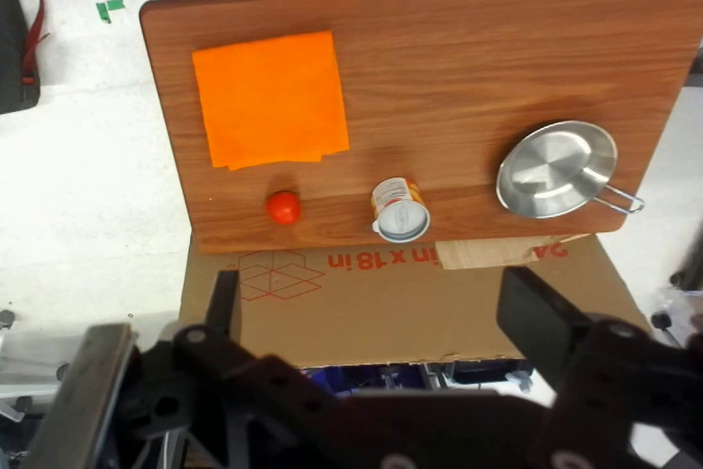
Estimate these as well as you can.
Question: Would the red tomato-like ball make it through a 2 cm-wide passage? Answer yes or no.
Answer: No.

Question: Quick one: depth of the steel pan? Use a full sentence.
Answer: The camera is separated from the steel pan by 57.0 cm.

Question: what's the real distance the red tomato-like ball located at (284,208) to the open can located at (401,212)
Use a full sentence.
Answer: The red tomato-like ball and the open can sit about 14.6 cm from each other.

